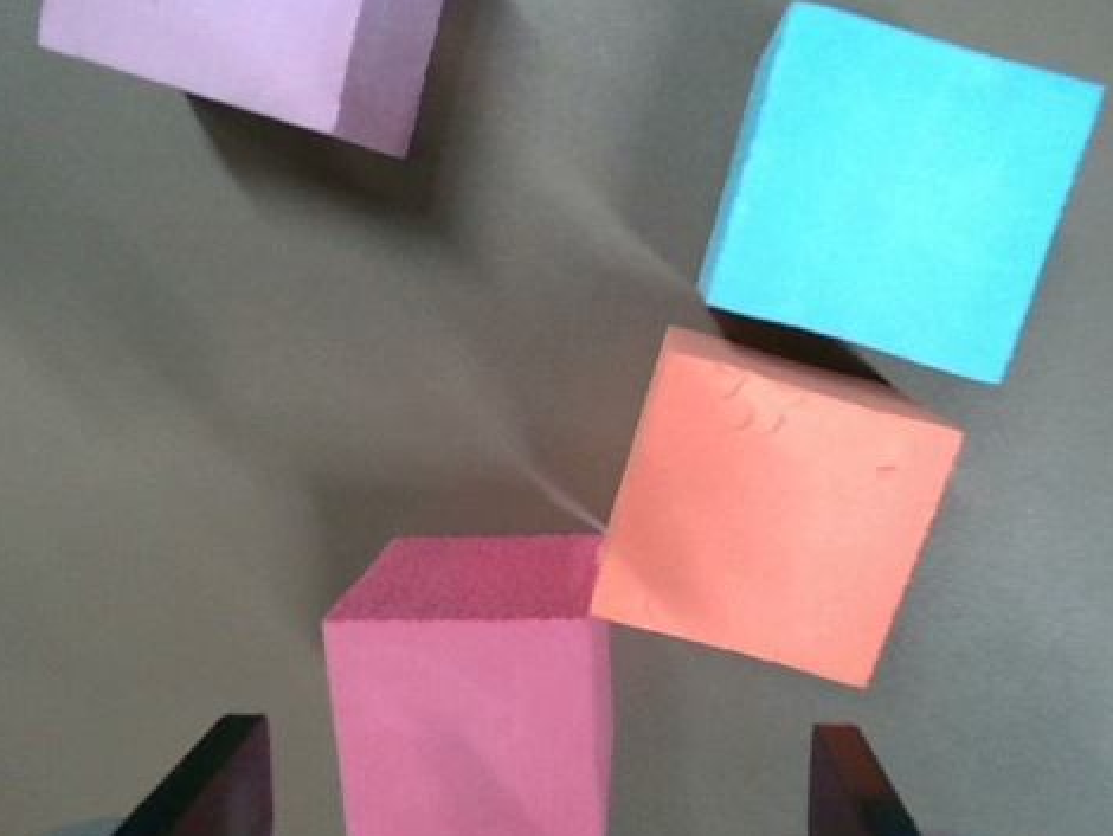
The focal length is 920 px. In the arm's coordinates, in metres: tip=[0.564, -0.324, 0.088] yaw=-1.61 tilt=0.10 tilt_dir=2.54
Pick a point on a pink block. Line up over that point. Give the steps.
Pink block: pixel (462, 650)
Where the gripper would land: (561, 682)
Error right in the picture ≈ -0.021 m
Error up in the picture ≈ 0.007 m
Picture right, in the arm's axes = (cos(yaw), sin(yaw)) = (cos(-1.61), sin(-1.61)) = (-0.039, -0.999)
Picture up, in the arm's axes = (-sin(yaw), cos(yaw)) = (0.999, -0.039)
Move = error right × picture right + error up × picture up = -0.021 × (-0.039, -0.999) + 0.007 × (0.999, -0.039) = (0.008, 0.021) m
New position = tip + move = (0.564, -0.324) + (0.008, 0.021) = (0.572, -0.303) m
Distance to move = √(0.008² + 0.021²) = 0.022 m
Lined up to begin with (within 0.02 m)? 0.022 ≥ 0.02, so no
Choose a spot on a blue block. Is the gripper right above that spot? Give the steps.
Blue block: pixel (905, 164)
Where the gripper would land: (561, 682)
Error right in the picture ≈ 0.069 m
Error up in the picture ≈ 0.107 m
Picture right, in the arm's axes = (cos(yaw), sin(yaw)) = (cos(-1.61), sin(-1.61)) = (-0.039, -0.999)
Picture up, in the arm's axes = (-sin(yaw), cos(yaw)) = (0.999, -0.039)
Move = error right × picture right + error up × picture up = 0.069 × (-0.039, -0.999) + 0.107 × (0.999, -0.039) = (0.104, -0.073) m
New position = tip + move = (0.564, -0.324) + (0.104, -0.073) = (0.668, -0.397) m
Distance to move = √(0.104² + (-0.073)²) = 0.127 m
Lined up (within 0.02 m)? 0.127 ≥ 0.02, so no
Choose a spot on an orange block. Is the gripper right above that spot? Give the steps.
Orange block: pixel (785, 484)
Where the gripper would land: (561, 682)
Error right in the picture ≈ 0.047 m
Error up in the picture ≈ 0.044 m
Picture right, in the arm's axes = (cos(yaw), sin(yaw)) = (cos(-1.61), sin(-1.61)) = (-0.039, -0.999)
Picture up, in the arm's axes = (-sin(yaw), cos(yaw)) = (0.999, -0.039)
Move = error right × picture right + error up × picture up = 0.047 × (-0.039, -0.999) + 0.044 × (0.999, -0.039) = (0.042, -0.049) m
New position = tip + move = (0.564, -0.324) + (0.042, -0.049) = (0.606, -0.373) m
Distance to move = √(0.042² + (-0.049)²) = 0.065 m
Lined up (within 0.02 m)? 0.065 ≥ 0.02, so no
